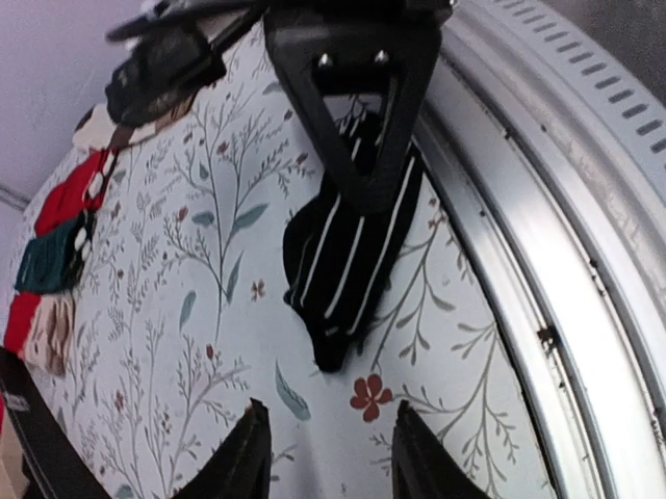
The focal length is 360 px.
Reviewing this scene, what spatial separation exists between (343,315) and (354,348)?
0.021 m

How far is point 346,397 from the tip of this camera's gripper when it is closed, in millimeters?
49

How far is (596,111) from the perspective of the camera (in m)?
0.128

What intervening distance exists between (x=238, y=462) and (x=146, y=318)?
18.6cm

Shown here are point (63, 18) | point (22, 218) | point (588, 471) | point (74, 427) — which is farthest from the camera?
point (22, 218)

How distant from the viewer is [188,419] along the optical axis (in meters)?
0.172

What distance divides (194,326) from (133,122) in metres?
0.118

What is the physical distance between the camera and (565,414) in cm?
9.9

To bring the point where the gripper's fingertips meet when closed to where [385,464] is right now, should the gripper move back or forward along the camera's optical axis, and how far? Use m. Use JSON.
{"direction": "forward", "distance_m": 0.028}

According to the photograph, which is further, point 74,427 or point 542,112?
point 74,427

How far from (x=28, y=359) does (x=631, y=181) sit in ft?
1.637

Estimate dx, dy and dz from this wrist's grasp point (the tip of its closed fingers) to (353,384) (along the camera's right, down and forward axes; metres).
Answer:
(0.009, 0.007, 0.047)

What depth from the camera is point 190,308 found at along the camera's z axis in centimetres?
20.1

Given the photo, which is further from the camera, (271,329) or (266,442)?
(271,329)

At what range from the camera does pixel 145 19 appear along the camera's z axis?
0.106 metres

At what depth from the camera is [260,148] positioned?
0.225m

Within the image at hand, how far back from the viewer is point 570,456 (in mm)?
91

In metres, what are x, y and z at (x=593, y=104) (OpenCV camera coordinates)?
(0.128, -0.068, 0.130)

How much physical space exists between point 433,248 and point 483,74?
10.4 cm

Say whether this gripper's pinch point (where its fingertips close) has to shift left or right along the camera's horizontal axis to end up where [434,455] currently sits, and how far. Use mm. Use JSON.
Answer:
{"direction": "right", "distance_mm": 22}

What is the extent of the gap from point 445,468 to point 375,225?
0.099 metres

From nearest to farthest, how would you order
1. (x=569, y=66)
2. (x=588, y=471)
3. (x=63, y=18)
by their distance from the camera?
(x=588, y=471) → (x=569, y=66) → (x=63, y=18)

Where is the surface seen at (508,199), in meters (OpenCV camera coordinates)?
(0.077, -0.020, 0.139)

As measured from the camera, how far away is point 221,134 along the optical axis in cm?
25.4

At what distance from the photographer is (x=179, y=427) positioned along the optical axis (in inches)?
6.81

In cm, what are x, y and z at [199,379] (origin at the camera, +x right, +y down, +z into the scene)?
(-7.2, 7.5, 17.9)
